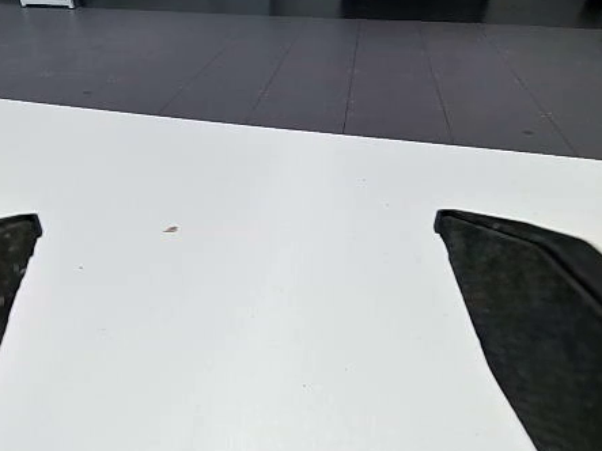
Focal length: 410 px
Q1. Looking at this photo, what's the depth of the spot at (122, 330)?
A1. Looks like 21.9 centimetres.

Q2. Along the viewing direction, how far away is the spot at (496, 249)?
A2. Roughly 8.1 centimetres.

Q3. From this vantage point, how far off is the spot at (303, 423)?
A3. 18.9 centimetres or so.

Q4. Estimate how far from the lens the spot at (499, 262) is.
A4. Its depth is about 8.0 centimetres.

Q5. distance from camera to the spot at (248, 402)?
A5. The depth is 19.4 centimetres.

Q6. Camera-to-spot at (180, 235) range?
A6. Roughly 28.9 centimetres.

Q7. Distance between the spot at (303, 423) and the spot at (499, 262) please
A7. Best guess: 14.1 centimetres.

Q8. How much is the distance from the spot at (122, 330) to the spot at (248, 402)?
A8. Roughly 8.1 centimetres.

